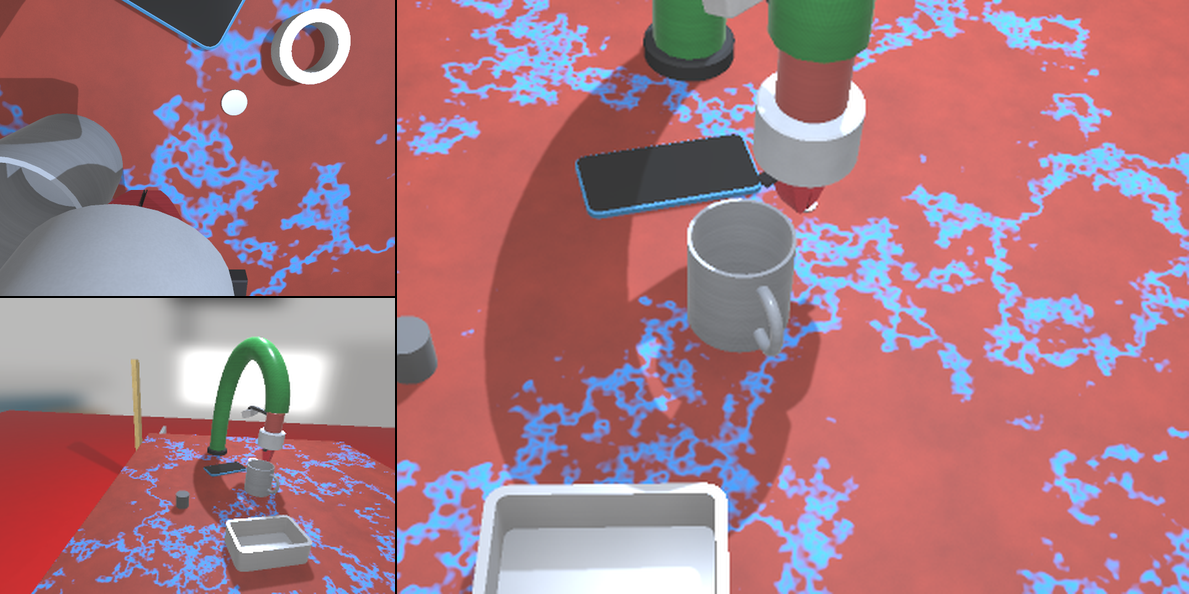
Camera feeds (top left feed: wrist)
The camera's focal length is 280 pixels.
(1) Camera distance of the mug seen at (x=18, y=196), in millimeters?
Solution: Maybe 207mm.
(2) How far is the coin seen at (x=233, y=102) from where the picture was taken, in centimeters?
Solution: It's 21.3cm away.
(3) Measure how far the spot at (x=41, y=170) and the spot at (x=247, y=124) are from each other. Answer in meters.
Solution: About 0.150m apart.
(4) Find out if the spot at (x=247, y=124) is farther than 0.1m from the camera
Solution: yes
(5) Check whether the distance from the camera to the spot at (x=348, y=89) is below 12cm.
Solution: no
